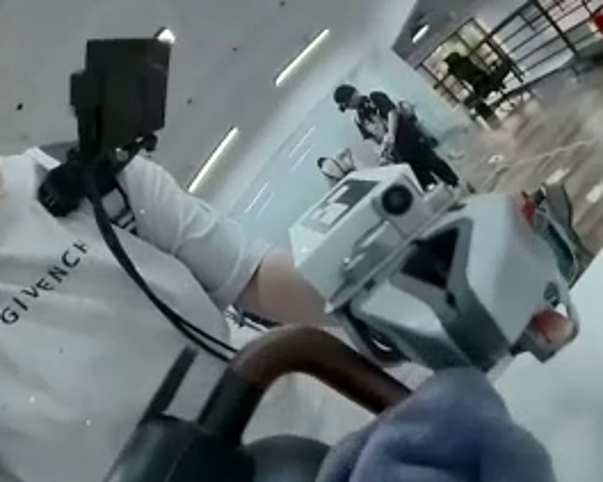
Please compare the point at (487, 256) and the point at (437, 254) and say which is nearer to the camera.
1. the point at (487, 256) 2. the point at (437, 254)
1. the point at (487, 256)
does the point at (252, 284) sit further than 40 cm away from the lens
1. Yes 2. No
1. Yes
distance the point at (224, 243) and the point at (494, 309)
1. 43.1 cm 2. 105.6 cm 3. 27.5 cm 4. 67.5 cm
1. 43.1 cm
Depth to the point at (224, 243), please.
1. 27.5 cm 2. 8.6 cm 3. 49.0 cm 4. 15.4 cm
3. 49.0 cm
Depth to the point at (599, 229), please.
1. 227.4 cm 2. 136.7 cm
2. 136.7 cm
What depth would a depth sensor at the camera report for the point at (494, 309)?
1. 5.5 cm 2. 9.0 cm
2. 9.0 cm
